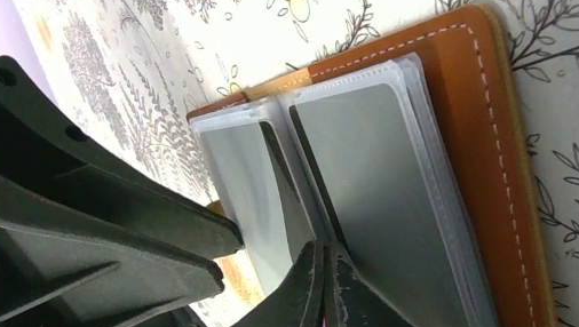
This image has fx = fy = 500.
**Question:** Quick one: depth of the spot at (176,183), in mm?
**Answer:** 305

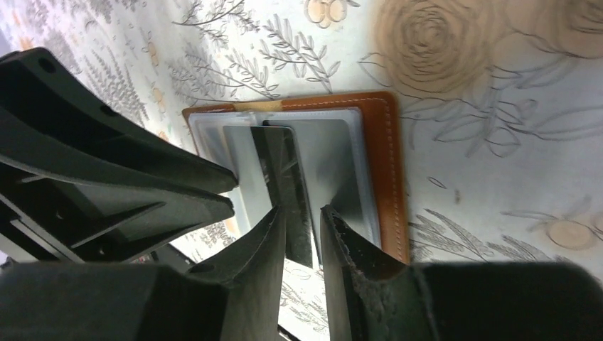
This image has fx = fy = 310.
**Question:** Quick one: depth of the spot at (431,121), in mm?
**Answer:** 110

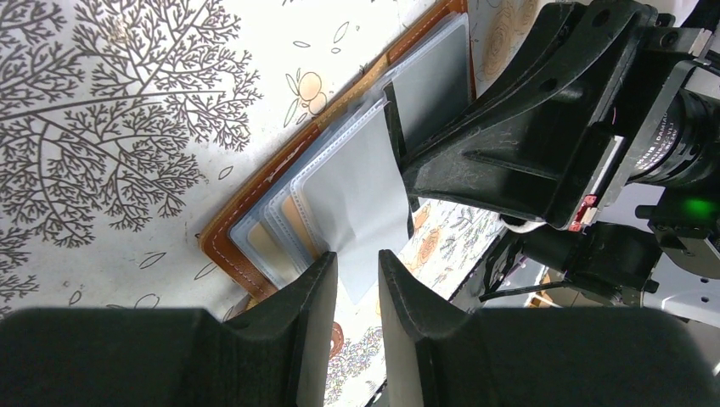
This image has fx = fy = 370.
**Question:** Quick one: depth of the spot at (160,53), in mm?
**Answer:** 86

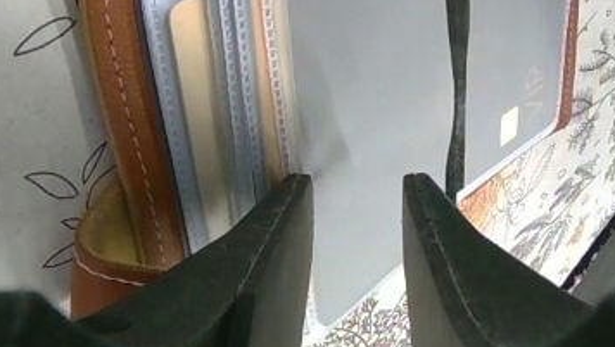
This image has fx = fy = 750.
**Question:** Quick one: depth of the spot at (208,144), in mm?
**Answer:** 144

